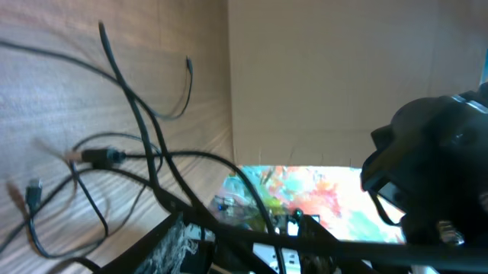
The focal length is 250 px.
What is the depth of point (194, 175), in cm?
58.1
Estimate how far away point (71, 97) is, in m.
0.260
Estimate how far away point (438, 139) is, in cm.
11.4
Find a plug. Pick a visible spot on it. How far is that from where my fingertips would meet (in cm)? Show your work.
Where the fingertips would meet: at (242, 225), depth ≈ 9.5 cm
Plug: at (34, 187), depth ≈ 22.4 cm
Ahead = object depth - fingertip depth = 22.4 - 9.5 = 12.9 cm
Right of the fingertips ≈ -19.1 cm
Down from the fingertips ≈ 1.2 cm
Straight-line distance = √(ahead² + right² + down²) = √(12.9² + (-19.1)² + 1.2²) = 23.1 cm
